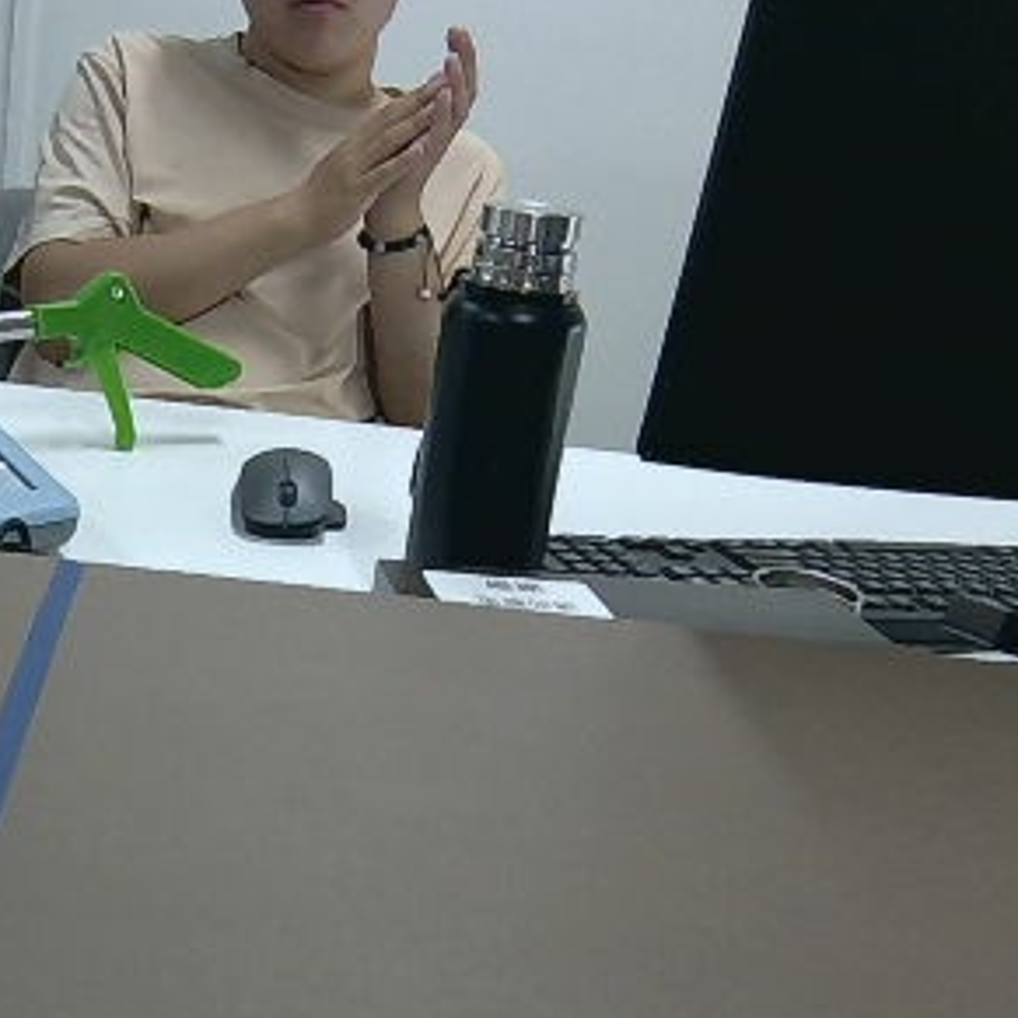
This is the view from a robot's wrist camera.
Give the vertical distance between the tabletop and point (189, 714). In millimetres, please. 0
